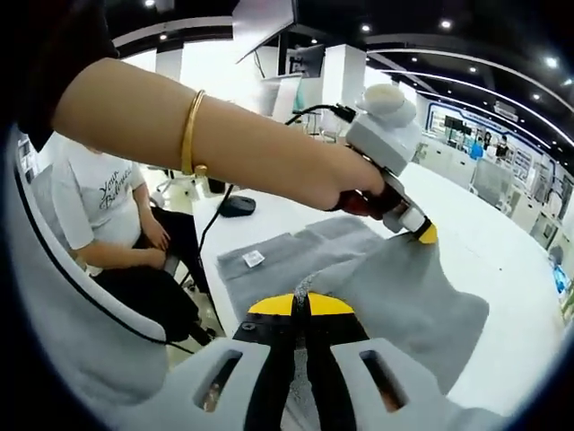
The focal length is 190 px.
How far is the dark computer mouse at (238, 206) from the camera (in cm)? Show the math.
Actual size ≈ 8.2 cm
Opposite edges: (221, 206), (255, 206)
Size in the image = 255 - 221 = 34 px
Depth = focal length · actual size / size in the image = 190 · 8.2 / 34 = 45.8 cm
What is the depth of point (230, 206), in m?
0.433
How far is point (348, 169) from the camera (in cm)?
14.6
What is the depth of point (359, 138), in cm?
15.2
